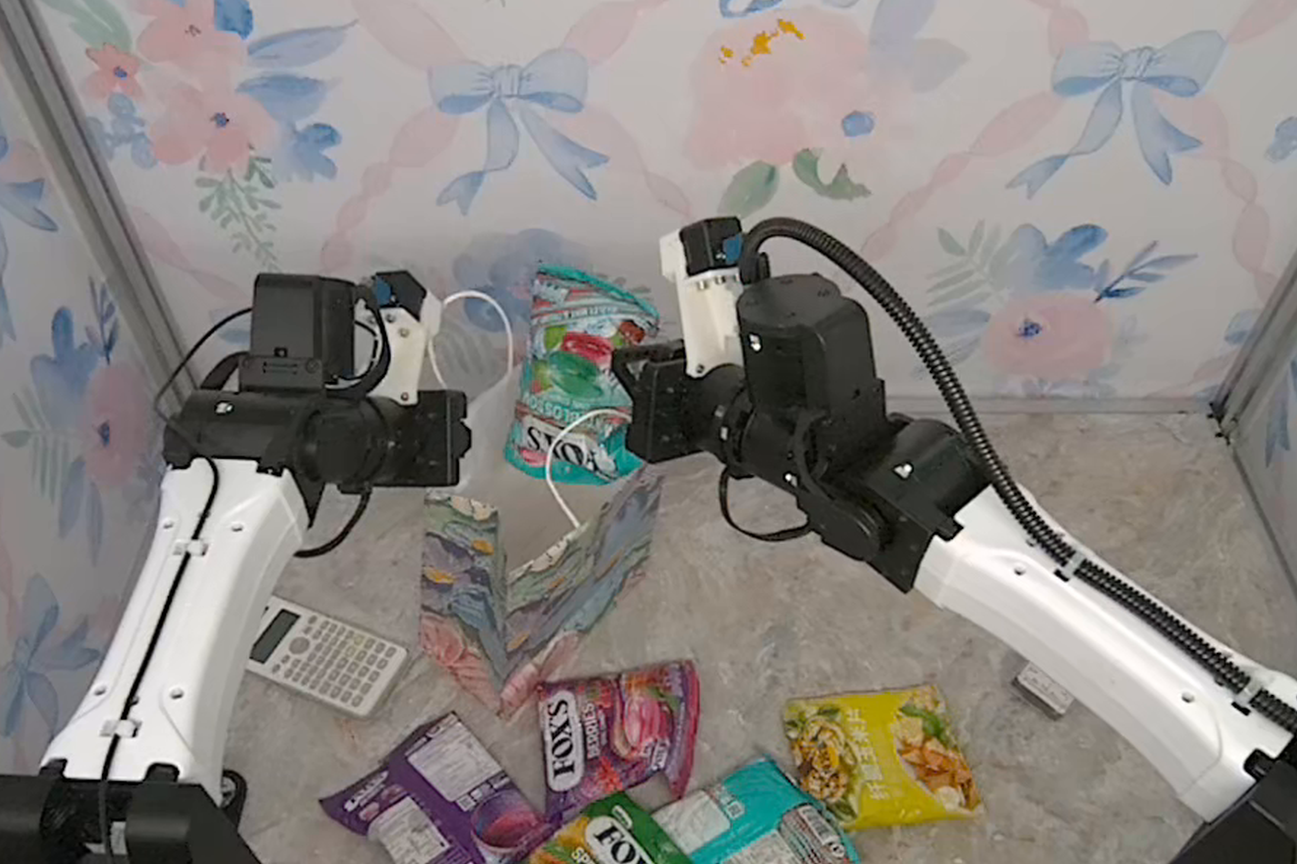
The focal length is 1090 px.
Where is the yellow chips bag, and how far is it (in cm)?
(888, 756), 94.1 cm
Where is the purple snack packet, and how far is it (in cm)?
(443, 810), 89.1 cm
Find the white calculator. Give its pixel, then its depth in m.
(306, 652), 1.008 m
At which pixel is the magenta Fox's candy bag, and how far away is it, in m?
(624, 730), 0.927 m
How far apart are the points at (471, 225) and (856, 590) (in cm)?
52.9
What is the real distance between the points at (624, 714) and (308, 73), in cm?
63.3
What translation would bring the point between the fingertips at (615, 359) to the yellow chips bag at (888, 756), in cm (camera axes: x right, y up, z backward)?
23.0, -31.7, -18.0
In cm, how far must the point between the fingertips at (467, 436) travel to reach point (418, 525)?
7.8
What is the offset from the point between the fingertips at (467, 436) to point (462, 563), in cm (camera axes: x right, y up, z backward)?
-0.7, -9.9, -1.8
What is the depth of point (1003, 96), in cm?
99.7
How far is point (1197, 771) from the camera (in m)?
0.492
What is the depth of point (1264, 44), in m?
0.948
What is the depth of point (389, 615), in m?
1.054
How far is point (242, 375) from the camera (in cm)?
63.3
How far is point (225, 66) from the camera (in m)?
0.957
